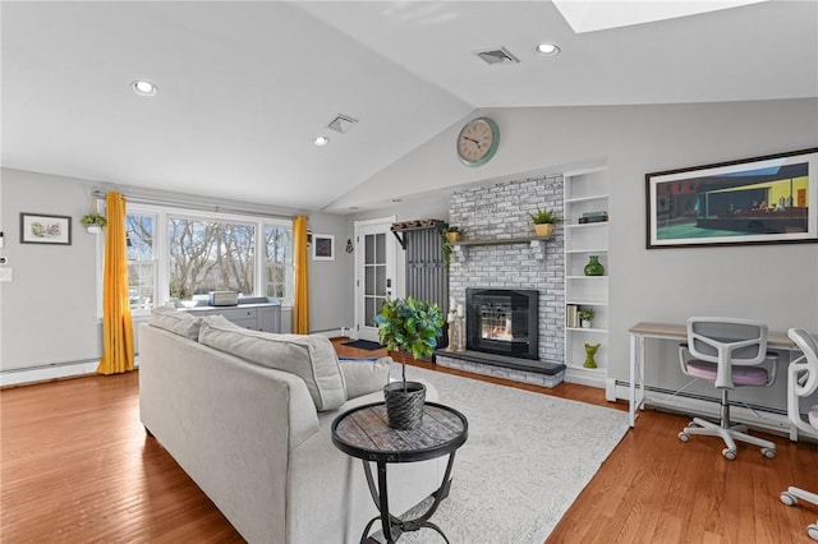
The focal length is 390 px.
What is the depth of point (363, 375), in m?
1.93
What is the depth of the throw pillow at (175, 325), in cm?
260.7
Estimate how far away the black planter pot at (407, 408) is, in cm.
154.7
